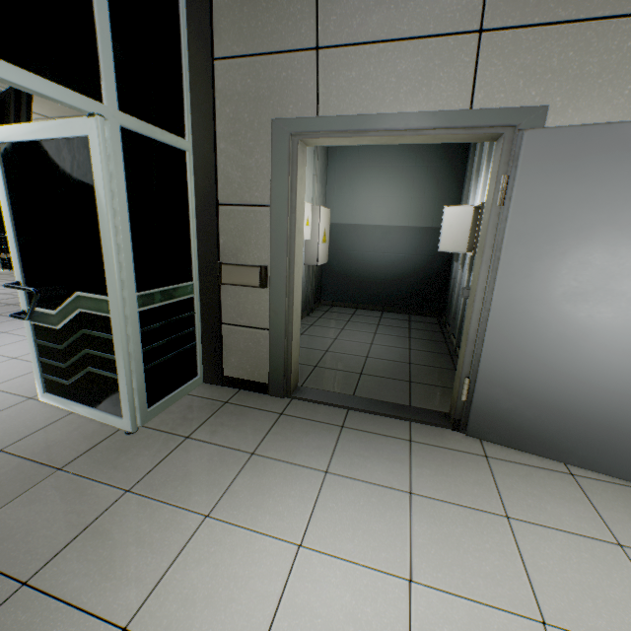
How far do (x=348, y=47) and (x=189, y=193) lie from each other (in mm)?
1518

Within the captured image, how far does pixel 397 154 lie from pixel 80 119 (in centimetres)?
489

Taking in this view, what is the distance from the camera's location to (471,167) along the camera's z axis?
4.58m

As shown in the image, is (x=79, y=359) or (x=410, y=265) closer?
(x=79, y=359)

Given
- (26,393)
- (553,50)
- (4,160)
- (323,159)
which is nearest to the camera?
(553,50)

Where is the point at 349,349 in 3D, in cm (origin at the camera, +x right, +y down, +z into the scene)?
(43, 43, 403)

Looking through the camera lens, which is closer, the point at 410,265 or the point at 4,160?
the point at 4,160

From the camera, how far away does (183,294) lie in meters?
2.60

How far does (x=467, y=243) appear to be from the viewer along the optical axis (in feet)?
11.2

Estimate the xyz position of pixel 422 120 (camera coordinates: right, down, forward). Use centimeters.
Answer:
(68, -124, 200)

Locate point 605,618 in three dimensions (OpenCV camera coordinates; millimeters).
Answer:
(1152, 1203, 1252)

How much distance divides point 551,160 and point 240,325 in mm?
2427

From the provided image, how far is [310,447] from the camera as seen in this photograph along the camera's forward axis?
2.17 metres

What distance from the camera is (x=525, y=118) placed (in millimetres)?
1857

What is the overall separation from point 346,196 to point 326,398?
14.0 ft

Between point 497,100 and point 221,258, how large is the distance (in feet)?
7.20

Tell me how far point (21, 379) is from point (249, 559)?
287 centimetres

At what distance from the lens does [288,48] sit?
215cm

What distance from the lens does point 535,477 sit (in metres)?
1.99

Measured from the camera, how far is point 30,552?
1.39 metres

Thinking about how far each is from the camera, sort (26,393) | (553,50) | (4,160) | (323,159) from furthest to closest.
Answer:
(323,159) → (26,393) → (4,160) → (553,50)

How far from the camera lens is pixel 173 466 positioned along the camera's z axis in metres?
1.93
